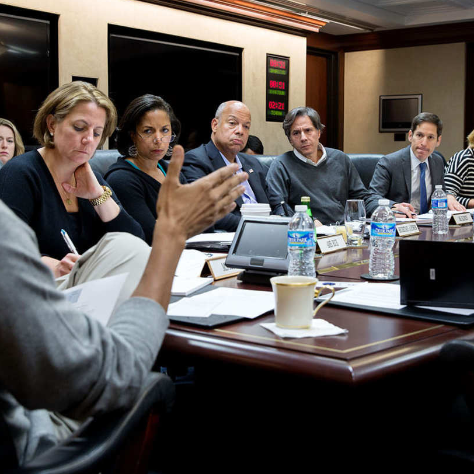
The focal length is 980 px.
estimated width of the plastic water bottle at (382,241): 0.06 m
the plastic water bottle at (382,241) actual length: 0.20 m
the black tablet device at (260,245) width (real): 0.19 m
